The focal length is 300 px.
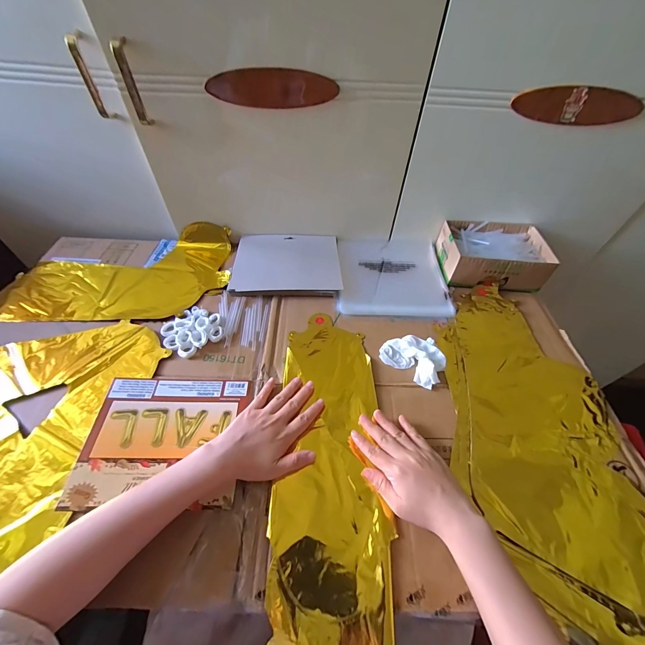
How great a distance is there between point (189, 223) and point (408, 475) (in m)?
0.61

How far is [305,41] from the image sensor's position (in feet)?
3.23

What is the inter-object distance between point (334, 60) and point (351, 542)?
1.37 meters

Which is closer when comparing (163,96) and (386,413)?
(386,413)

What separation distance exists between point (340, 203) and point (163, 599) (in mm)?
689

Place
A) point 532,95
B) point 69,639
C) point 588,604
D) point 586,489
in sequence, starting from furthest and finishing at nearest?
point 69,639
point 532,95
point 586,489
point 588,604

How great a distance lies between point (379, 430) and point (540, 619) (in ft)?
0.68

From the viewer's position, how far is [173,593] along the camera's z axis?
30.9cm

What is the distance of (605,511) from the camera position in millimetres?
358

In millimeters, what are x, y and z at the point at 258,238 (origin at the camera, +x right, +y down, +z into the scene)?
(-135, -178, 640)

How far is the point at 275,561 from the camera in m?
0.33

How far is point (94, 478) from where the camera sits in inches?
14.23

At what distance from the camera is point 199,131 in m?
0.55

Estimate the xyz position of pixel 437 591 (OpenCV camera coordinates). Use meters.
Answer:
(0.120, 0.282, 0.317)

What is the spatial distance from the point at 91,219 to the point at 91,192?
92mm

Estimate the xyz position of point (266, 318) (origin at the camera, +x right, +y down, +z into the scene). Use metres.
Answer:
(-0.097, -0.006, 0.528)

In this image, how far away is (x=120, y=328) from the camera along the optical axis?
49.5 cm

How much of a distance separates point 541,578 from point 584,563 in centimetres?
5.5

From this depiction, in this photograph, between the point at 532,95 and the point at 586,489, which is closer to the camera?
the point at 586,489

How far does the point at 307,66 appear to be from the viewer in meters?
1.03

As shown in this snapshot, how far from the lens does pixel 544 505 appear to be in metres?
0.37

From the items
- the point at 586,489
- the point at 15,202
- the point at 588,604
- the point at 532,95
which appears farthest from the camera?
the point at 15,202

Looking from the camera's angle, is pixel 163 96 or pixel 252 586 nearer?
pixel 252 586
